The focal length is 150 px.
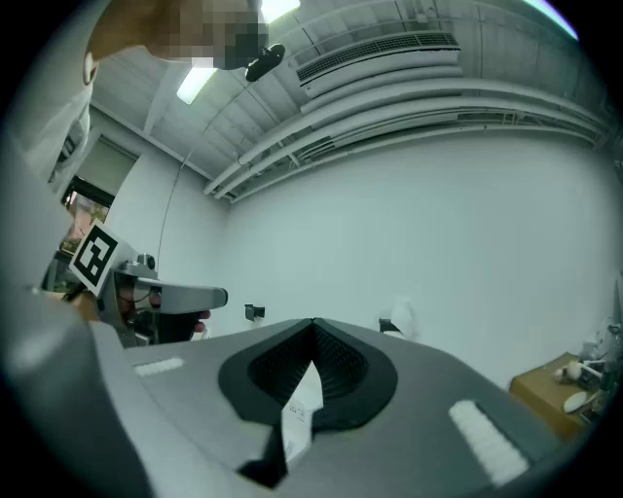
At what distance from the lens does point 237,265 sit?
169.7 centimetres

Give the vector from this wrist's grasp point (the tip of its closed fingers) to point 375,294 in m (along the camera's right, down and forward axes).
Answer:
(0.393, 0.241, 0.743)

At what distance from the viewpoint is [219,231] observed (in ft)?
7.062

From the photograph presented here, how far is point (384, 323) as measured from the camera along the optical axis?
0.691 m

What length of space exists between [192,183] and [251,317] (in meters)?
2.162

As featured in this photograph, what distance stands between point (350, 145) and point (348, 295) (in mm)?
1458

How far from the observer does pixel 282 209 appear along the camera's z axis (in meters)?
1.567

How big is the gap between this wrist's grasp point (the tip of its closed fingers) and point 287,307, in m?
1.141

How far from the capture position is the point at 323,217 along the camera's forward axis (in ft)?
4.080

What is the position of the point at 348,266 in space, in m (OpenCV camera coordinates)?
(0.248, 0.139, 0.995)

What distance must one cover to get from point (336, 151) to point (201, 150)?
71.81 inches

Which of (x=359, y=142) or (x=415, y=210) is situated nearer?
(x=415, y=210)

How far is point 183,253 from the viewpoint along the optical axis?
1.616 meters

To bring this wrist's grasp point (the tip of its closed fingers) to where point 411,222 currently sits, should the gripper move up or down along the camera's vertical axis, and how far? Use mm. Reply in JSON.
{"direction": "up", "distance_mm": 217}

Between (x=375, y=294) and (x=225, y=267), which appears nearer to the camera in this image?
(x=375, y=294)

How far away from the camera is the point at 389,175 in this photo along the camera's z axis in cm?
104.7

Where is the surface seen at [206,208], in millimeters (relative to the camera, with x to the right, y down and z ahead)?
(-1679, -606, 1994)

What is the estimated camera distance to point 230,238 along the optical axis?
201.1cm

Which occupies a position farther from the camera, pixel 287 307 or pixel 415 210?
pixel 287 307

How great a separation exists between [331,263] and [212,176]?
2232 mm

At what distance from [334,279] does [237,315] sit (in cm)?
118.7

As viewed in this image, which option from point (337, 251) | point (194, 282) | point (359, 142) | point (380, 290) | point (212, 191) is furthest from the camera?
point (212, 191)

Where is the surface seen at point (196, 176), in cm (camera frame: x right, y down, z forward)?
(-185.5, -111.9, 184.0)

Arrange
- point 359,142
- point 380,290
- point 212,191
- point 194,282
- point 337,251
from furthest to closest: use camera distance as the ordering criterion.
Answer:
point 212,191 → point 194,282 → point 359,142 → point 337,251 → point 380,290

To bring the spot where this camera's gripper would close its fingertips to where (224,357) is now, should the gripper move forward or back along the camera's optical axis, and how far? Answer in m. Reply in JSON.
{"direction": "back", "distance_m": 0.056}

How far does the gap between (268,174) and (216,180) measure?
757 mm

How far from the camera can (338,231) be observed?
1.130 meters
